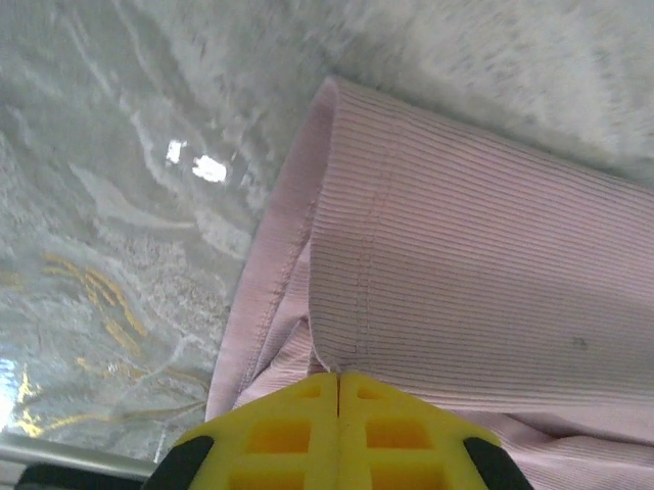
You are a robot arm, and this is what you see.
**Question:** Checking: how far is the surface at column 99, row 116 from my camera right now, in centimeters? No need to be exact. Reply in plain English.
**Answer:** From the viewpoint of this photo, the surface at column 99, row 116 is 11 cm away.

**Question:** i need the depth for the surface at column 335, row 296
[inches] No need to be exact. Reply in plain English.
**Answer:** The distance between the lens and the surface at column 335, row 296 is 4 in.

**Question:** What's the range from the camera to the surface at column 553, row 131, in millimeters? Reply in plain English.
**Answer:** Relative to the camera, the surface at column 553, row 131 sits at a depth of 116 mm.

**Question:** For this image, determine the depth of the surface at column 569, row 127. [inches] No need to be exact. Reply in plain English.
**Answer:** From the lens, the surface at column 569, row 127 is about 5 in away.

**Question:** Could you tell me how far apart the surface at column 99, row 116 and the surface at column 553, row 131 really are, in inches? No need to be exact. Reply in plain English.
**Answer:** The direct distance between the surface at column 99, row 116 and the surface at column 553, row 131 works out to 5 in.

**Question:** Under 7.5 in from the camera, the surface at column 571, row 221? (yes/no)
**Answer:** yes

